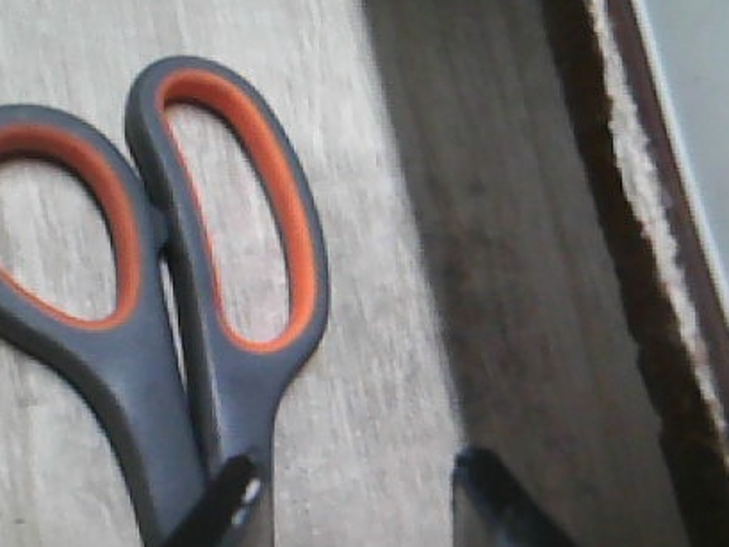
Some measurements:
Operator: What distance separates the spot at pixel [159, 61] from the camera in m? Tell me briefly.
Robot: 0.193 meters, roughly.
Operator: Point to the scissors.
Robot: [145, 287]
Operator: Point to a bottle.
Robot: The camera can't see the bottle from here.
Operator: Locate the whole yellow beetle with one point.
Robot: This photo doesn't show any whole yellow beetle.
